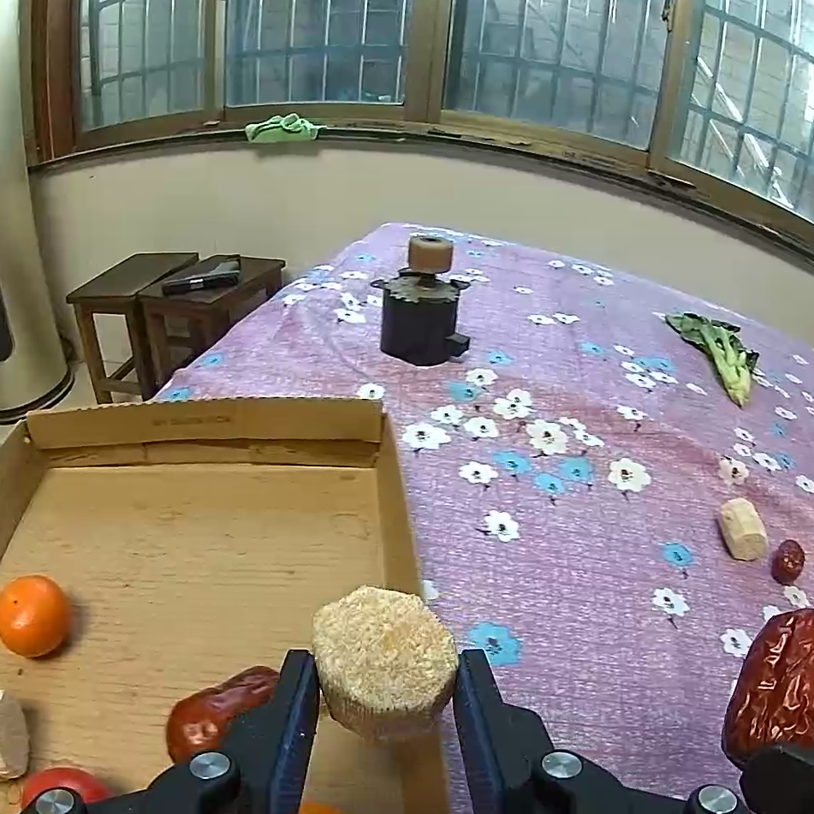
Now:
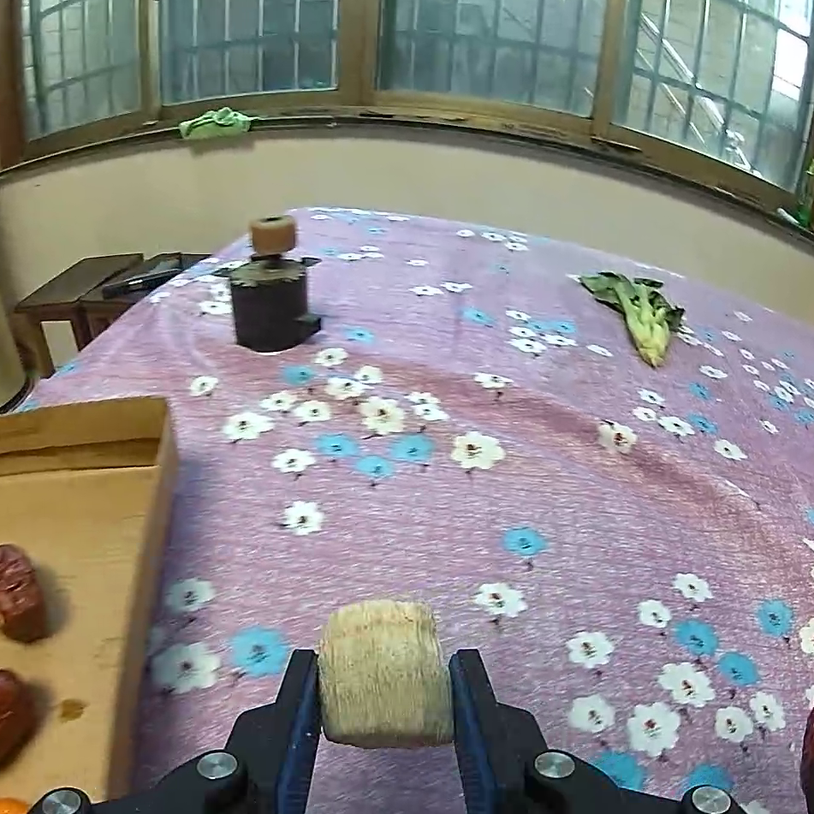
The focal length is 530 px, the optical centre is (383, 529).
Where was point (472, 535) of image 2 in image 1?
[639, 548]
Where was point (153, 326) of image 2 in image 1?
[298, 328]
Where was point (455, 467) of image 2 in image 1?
[614, 489]
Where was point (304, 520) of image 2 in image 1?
[503, 528]
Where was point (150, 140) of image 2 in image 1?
[211, 140]
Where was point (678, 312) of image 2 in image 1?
[754, 356]
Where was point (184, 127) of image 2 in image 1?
[250, 129]
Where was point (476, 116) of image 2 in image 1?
[539, 142]
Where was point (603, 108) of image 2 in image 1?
[659, 142]
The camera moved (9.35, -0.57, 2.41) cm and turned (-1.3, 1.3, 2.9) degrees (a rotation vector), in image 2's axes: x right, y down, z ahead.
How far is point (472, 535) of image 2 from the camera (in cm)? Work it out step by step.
Same point in image 1: (639, 548)
Lens distortion: too large to triangulate
Depth by eye ~ 24.6 cm
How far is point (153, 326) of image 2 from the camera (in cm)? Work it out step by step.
Same point in image 1: (298, 328)
Lens distortion: too large to triangulate
Depth by eye ~ 35.7 cm
